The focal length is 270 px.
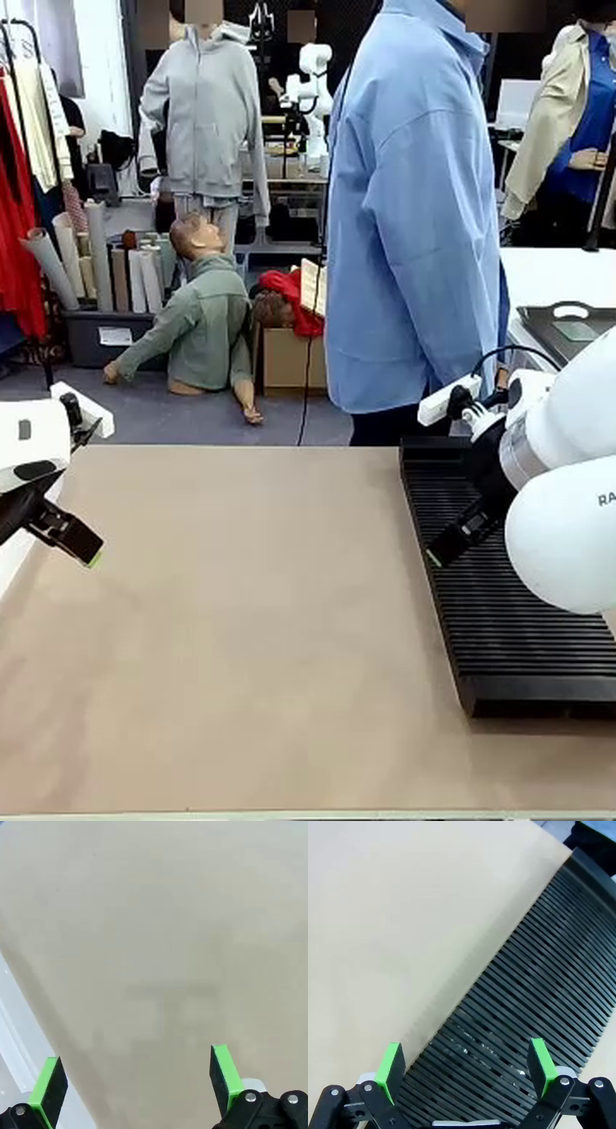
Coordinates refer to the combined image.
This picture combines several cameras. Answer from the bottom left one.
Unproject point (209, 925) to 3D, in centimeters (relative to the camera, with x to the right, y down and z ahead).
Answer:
(5.5, -4.9, 25.6)

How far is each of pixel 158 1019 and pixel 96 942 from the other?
3.85 inches

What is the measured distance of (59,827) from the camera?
287 millimetres

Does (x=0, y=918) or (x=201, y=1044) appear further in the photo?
(x=0, y=918)

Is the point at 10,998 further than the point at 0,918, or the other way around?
the point at 0,918

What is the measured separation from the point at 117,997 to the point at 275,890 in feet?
0.653

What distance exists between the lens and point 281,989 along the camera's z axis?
24.3cm

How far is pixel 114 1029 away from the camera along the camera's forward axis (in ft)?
0.815

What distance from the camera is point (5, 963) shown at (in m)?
0.260

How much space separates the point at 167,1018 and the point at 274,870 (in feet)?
0.649

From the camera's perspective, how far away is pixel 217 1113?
23.0cm

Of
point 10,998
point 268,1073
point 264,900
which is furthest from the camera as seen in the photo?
point 264,900

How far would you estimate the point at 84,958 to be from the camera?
0.260 m

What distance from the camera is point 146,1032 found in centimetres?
24.6

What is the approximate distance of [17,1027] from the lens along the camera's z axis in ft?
0.598

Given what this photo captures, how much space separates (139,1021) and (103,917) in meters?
0.111

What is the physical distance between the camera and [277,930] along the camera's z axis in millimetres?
251

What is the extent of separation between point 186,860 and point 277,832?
0.124 m

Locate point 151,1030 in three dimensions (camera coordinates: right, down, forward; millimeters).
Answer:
(-2, 51, 246)

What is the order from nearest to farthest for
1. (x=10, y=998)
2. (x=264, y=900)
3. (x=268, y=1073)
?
(x=10, y=998)
(x=268, y=1073)
(x=264, y=900)

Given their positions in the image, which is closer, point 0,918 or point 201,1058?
point 201,1058

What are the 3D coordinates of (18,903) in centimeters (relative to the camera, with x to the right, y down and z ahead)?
(-15.6, -8.6, 27.5)

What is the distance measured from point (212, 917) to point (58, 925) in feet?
0.525
